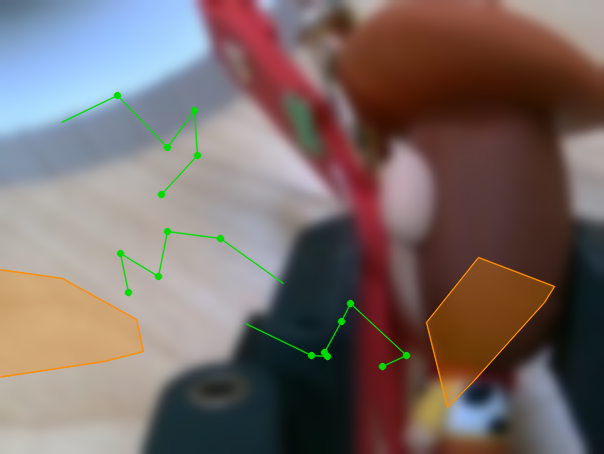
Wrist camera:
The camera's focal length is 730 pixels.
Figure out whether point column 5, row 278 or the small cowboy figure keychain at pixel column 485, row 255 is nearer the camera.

small cowboy figure keychain at pixel column 485, row 255

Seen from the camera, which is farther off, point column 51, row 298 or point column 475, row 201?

point column 51, row 298

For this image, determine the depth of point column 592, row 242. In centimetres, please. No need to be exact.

9

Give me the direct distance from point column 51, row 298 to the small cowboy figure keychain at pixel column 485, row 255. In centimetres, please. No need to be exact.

9

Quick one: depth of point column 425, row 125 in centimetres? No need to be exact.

9

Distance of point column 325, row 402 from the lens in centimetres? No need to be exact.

7

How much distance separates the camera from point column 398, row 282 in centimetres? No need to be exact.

9

